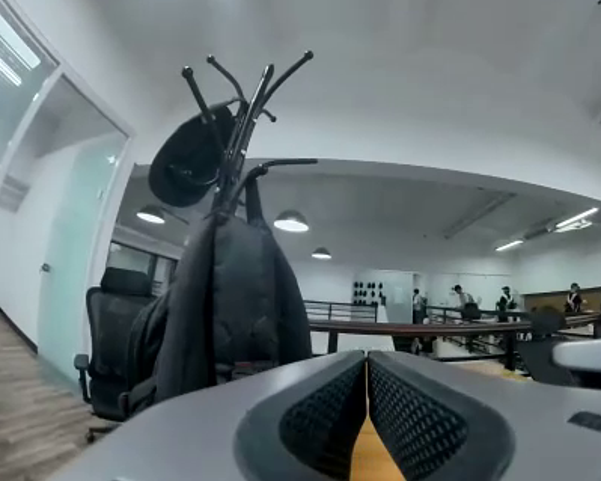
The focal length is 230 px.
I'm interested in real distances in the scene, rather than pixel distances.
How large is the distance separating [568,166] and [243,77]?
3.403 m

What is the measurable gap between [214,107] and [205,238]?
0.337 m

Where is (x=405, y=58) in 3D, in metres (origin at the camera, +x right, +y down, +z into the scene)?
(0.979, -1.957, 1.831)

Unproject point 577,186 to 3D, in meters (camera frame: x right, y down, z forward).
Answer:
(2.464, -0.530, 1.062)

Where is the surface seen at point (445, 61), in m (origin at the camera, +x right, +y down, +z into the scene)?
(1.393, -1.958, 1.700)

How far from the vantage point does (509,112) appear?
56.62 inches

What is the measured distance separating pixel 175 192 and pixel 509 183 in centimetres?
207.8

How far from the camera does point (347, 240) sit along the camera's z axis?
4.957m

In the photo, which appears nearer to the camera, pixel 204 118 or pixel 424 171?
pixel 204 118

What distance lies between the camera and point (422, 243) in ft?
14.874

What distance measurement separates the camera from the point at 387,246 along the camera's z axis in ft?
15.425

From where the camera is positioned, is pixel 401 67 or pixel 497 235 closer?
pixel 401 67

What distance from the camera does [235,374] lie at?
26.8 centimetres

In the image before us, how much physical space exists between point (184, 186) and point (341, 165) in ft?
4.461

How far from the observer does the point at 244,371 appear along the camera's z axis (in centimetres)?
27.3

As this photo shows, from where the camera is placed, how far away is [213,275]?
30.4 centimetres

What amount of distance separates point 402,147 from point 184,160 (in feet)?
5.102

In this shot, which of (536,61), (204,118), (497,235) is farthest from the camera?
(497,235)

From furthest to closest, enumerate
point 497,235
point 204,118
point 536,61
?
point 497,235 → point 536,61 → point 204,118

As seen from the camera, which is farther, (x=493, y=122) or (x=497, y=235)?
(x=497, y=235)

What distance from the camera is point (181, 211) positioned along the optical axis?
177.64 inches

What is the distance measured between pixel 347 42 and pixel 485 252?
16.379 feet

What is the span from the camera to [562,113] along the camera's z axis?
128.3cm
